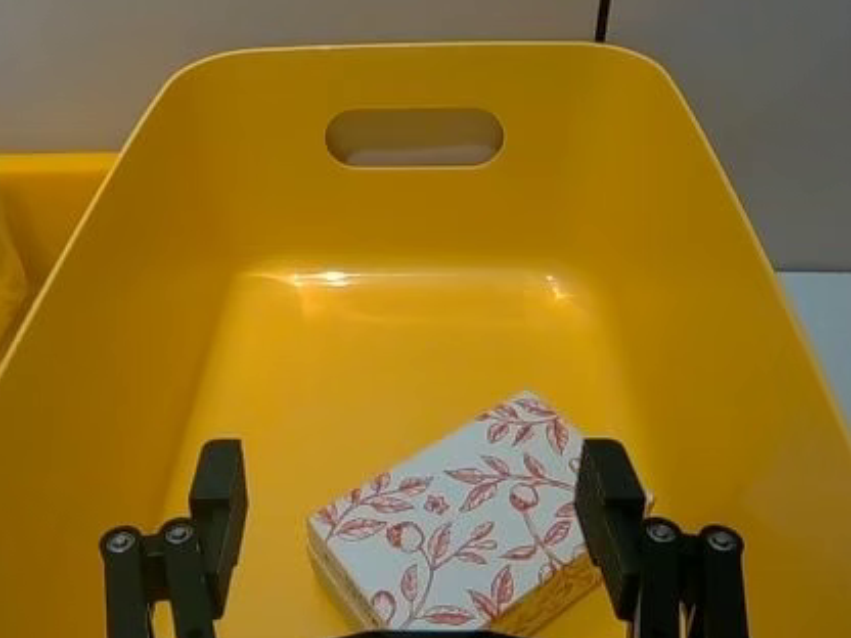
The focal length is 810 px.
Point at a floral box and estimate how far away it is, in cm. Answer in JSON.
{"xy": [463, 520], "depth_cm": 25.8}
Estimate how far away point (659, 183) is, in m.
0.310
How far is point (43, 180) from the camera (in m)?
0.376
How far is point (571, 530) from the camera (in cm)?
25.4
